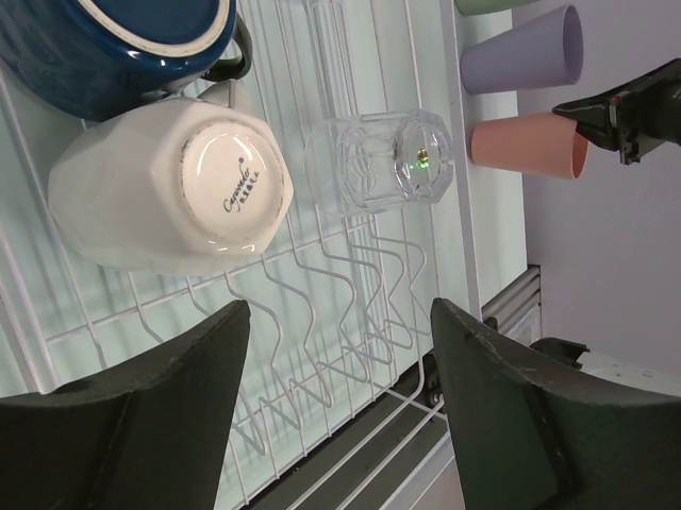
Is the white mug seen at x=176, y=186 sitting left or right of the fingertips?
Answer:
left
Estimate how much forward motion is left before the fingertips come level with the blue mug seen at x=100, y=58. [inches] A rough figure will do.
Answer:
3 in
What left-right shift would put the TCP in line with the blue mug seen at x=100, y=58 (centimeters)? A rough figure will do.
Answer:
9 cm left
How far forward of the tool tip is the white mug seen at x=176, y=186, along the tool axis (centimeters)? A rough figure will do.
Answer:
3 cm
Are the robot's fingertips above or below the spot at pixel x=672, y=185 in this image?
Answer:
below
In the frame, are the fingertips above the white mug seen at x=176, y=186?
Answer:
no
